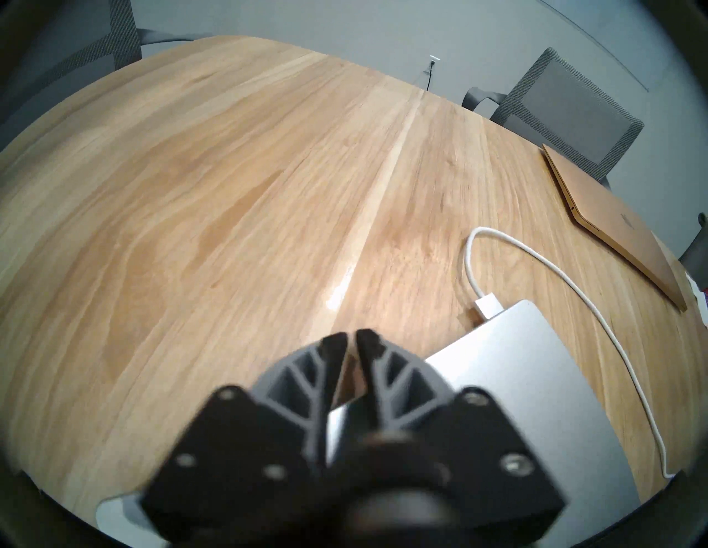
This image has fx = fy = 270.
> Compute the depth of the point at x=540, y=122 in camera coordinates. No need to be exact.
35 inches
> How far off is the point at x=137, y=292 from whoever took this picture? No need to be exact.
4 inches
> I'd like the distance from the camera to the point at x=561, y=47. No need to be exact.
50 inches
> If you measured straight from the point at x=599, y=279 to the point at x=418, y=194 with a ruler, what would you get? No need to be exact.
8 inches
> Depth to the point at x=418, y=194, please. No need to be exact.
8 inches
